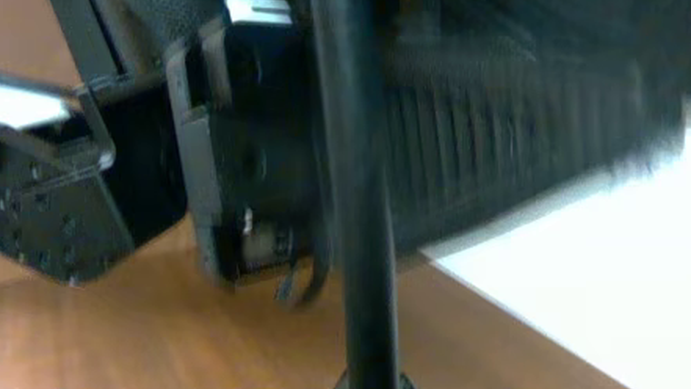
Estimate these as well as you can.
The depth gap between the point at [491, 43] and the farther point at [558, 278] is 67.0 centimeters.
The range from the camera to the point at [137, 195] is 22.4 centimeters.
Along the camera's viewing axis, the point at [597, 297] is 71.4 centimeters out.
